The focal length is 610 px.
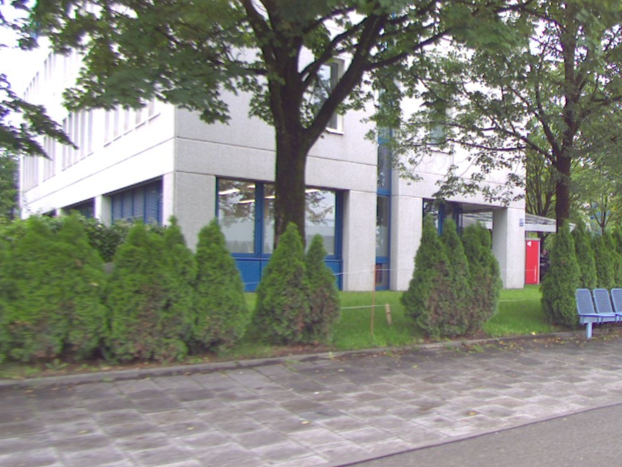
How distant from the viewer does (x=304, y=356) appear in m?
7.18

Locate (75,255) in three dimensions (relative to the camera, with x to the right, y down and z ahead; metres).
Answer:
(-2.16, 0.21, 6.19)

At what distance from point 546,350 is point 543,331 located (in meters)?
1.24

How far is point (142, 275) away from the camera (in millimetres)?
6431

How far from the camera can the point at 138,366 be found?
6335 millimetres

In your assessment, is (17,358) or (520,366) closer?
(17,358)

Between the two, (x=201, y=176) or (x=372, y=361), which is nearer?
(x=372, y=361)

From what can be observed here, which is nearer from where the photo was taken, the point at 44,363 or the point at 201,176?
the point at 44,363

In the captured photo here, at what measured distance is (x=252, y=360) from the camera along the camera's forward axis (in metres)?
6.86

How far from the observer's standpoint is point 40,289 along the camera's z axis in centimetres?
604

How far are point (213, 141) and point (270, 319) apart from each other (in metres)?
9.41

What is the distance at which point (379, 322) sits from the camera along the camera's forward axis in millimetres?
8760

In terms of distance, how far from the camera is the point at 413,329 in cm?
841

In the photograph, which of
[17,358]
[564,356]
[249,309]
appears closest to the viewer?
[17,358]

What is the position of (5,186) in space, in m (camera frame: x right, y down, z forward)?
(-28.77, -4.12, 65.08)

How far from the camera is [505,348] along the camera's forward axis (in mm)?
8161

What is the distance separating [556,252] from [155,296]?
6.56 m

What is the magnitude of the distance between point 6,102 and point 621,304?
10.0 meters

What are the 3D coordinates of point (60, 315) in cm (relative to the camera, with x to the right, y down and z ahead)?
(-227, 74, 610)

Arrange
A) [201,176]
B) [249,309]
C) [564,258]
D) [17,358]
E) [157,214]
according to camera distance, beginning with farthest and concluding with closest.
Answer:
[157,214] > [201,176] > [564,258] > [249,309] > [17,358]

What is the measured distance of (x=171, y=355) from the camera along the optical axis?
6728mm

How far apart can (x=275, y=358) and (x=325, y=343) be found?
0.77m

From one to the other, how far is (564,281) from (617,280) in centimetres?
147
